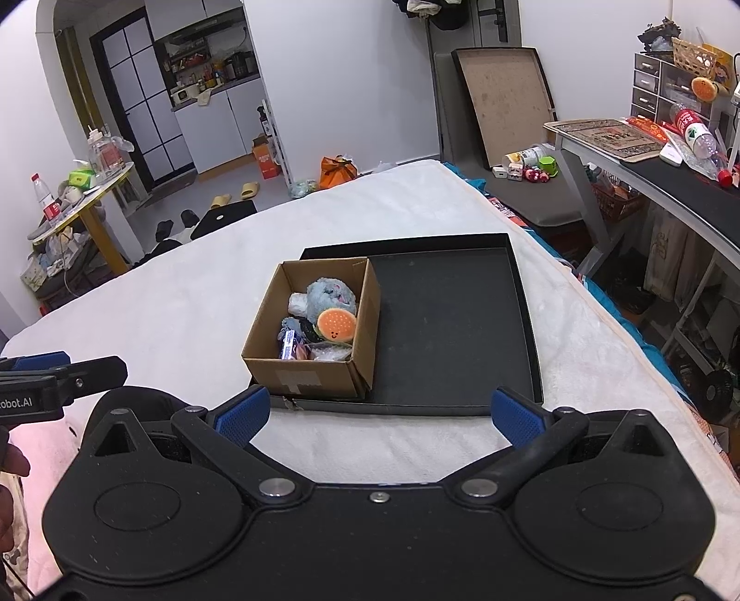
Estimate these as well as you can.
depth to the small blue-and-white packet at (290, 345): 0.46 m
depth of the grey-blue plush at (331, 296): 0.51 m
viewer distance to the orange burger plush at (336, 325): 0.46 m
Distance (the white blanket at (185, 296), the grey-blue plush at (331, 296)): 0.42 m
the spot at (266, 156) z-depth: 2.13 m
lens-to-white blanket at (185, 296) distance: 0.70 m
camera range to the brown cardboard box at (368, 319): 0.47 m
the spot at (389, 413) vs the shallow black tray at (453, 324) closest: the spot at (389, 413)
